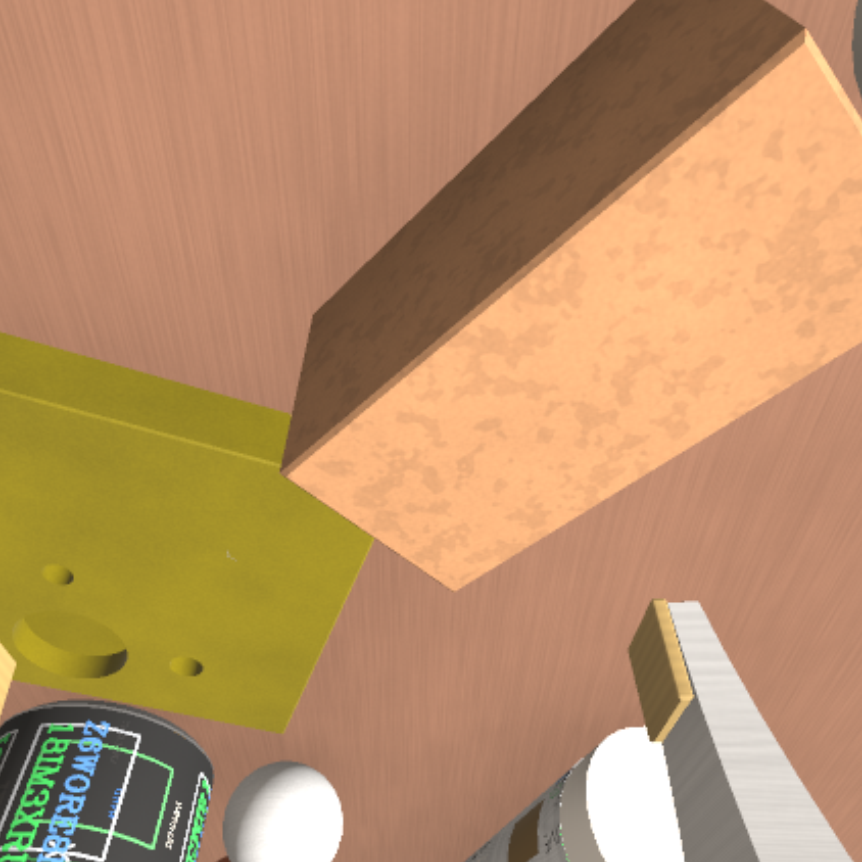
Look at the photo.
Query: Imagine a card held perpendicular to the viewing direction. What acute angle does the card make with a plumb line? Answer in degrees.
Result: 52
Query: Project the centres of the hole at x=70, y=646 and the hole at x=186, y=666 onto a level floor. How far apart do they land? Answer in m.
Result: 0.03
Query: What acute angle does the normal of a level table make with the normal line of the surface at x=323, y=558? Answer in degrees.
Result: 0
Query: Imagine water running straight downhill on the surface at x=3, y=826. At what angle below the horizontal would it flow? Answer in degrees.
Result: 90
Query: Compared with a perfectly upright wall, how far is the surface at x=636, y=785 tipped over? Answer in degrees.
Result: 0
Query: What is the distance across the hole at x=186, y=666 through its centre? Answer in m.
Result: 0.01
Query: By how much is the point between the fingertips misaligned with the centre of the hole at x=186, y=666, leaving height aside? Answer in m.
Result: 0.09
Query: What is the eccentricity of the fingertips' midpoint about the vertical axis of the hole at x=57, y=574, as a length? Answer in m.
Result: 0.08
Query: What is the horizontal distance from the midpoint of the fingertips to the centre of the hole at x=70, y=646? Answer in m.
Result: 0.10
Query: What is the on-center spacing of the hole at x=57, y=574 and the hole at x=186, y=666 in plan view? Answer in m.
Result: 0.04
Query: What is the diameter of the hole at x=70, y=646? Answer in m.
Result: 0.03
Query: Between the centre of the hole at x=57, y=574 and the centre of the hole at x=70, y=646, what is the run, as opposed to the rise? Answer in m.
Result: 0.03
